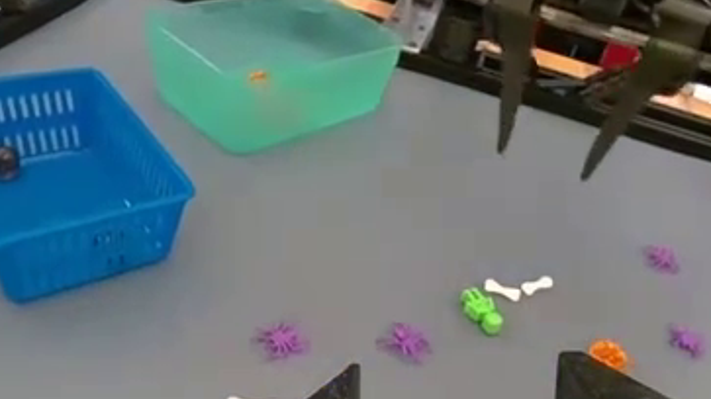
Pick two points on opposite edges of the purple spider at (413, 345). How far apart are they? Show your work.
Physical size ≈ 2.8 cm
Edges: (387, 332), (429, 353)
Apparent size = √((429 − 387)² + (353 − 332)²) = 47 px
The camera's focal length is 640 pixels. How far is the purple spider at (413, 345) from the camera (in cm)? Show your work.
Depth = focal length × physical size ÷ apparent size = 640 × 2.8 ÷ 47 = 38.1 cm
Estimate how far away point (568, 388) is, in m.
0.095
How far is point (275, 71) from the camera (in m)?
0.594
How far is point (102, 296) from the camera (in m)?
0.356
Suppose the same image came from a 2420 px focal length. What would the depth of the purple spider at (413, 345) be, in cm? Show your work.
Depth = focal length × physical size ÷ apparent size = 2420 × 2.8 ÷ 47 = 144.2 cm
